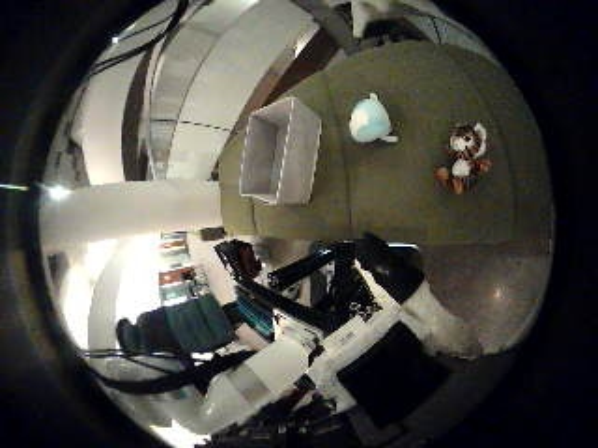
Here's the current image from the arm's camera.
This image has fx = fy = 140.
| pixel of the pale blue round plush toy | 370,120 |
